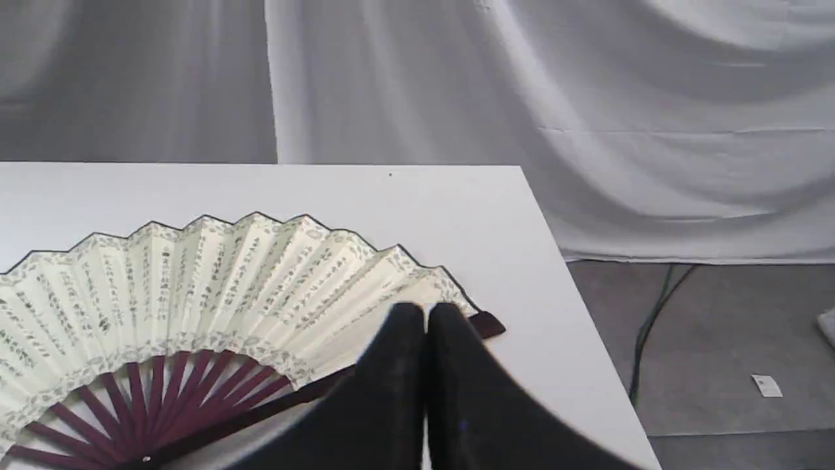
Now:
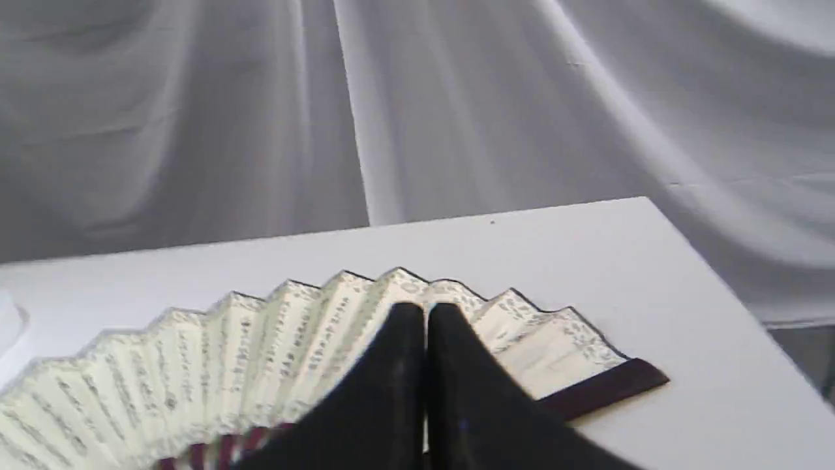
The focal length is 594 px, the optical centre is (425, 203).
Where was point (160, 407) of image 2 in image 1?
[94, 327]
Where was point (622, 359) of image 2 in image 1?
[475, 311]
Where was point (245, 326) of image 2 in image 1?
[165, 256]
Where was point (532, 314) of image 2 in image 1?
[412, 268]
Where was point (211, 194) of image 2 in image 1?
[108, 84]
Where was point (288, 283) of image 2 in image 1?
[204, 218]
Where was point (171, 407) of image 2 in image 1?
[104, 328]
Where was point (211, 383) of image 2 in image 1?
[138, 308]
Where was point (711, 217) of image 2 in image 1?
[581, 160]
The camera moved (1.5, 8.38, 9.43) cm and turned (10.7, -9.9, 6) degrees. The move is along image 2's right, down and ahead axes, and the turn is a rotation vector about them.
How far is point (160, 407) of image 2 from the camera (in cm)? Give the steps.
In image 1: (94, 327)
Lens distortion: small
Corrected for the turn = (94, 327) rotated by (-10.7, 9.9, -6) degrees = (222, 463)
Disparity in x = 222 - 160 = 62 px
Pixels from centre = 222 - 425 = -203 px
Depth = (focal length * move right - pixels from centre * move ahead) / disparity = (594 * 1.5 - (-203) * 9.43) / 62 = (891 - (-1914.29)) / 62 = 2805.29 / 62 = 45.2 cm
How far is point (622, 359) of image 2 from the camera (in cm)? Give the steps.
In image 1: (475, 311)
Lens distortion: small
Corrected for the turn = (475, 311) rotated by (-10.7, 9.9, -6) degrees = (605, 425)
Disparity in y = 425 - 359 = 66 px
Pixels from centre = 425 - 203 = 222 px
Depth = (focal length * move down - pixels from centre * move ahead) / disparity = (594 * 8.38 - 222 * 9.43) / 66 = (4977.72 - 2093.46) / 66 = 2884.26 / 66 = 43.7 cm
